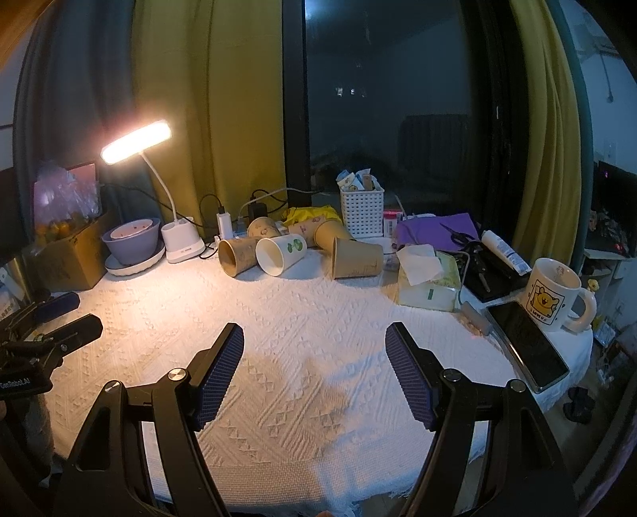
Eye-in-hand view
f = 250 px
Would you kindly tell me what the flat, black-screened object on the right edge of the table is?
A smartphone.

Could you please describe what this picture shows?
Robot gripper jaws reach toward a cloth-covered table by a dark window, with a lit lamp, several paper cups, a white basket, a tissue pack, a bear mug and a phone on it.

Depth-wise, pixel [372, 147] or pixel [225, 322]: which comes first?
Pixel [225, 322].

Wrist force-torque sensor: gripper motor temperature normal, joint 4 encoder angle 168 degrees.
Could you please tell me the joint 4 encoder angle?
168 degrees.

Between the brown cup at [356, 259] and the white basket at [361, 210], how much farther out is the latter, in m? Round it.
0.17 meters.

If you stretched a string from the white basket at [361, 210] straight to pixel [234, 277], how long would it be, in m? Round it.
0.33 meters.

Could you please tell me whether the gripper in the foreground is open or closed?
It is open.

